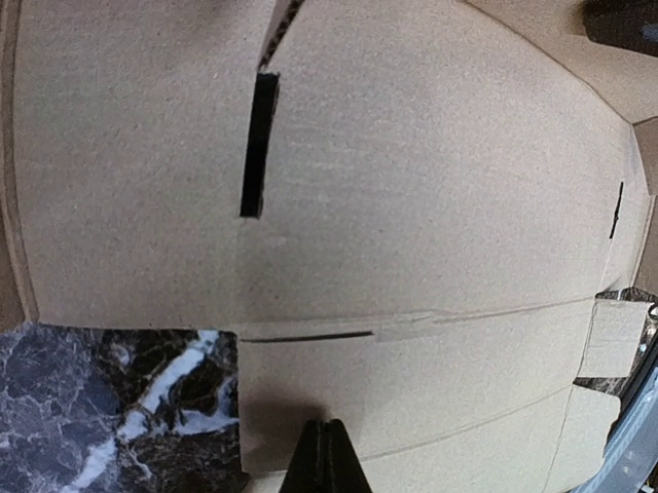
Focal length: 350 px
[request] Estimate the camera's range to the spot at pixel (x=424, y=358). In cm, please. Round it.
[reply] 11 cm.
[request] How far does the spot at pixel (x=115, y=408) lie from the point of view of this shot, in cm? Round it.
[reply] 8 cm.
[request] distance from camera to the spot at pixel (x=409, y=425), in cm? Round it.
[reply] 11 cm.
